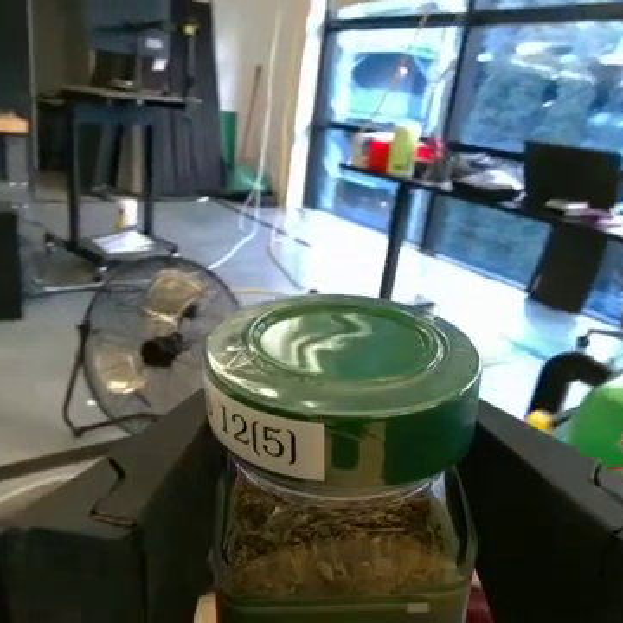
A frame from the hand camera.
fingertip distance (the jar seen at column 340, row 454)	35 mm.
